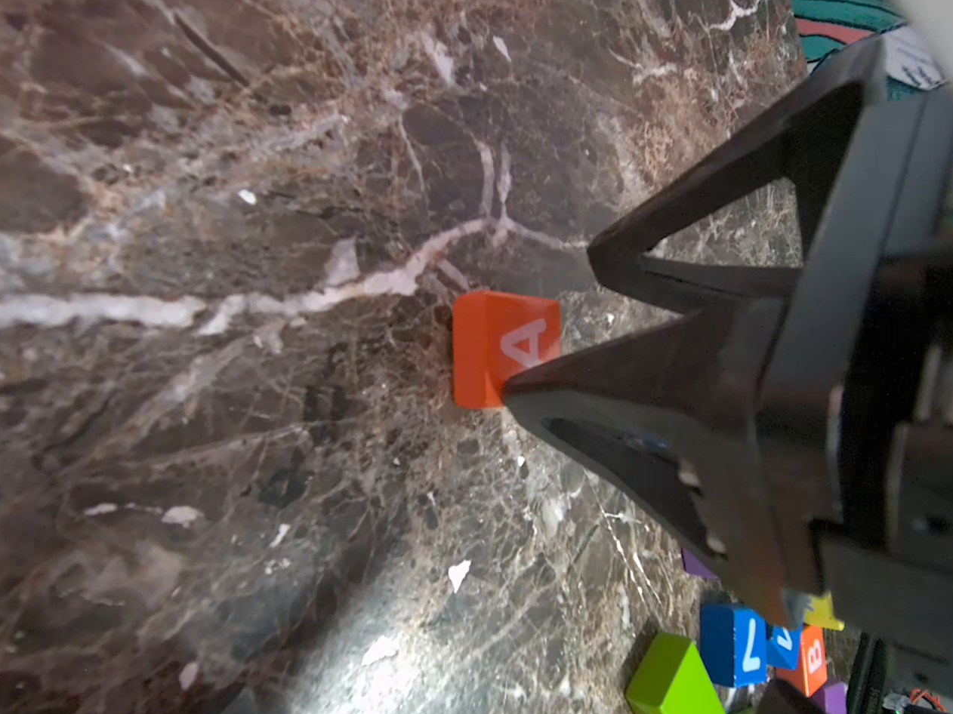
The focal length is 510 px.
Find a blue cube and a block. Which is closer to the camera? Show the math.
Blue cube: at (776, 654), depth ≈ 23.5 cm
Block: at (504, 327), depth ≈ 13.9 cm
Compare the depths: 13.9 < 23.5
Answer: block
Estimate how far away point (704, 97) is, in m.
0.273
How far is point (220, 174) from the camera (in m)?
0.111
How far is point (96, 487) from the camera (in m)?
0.092
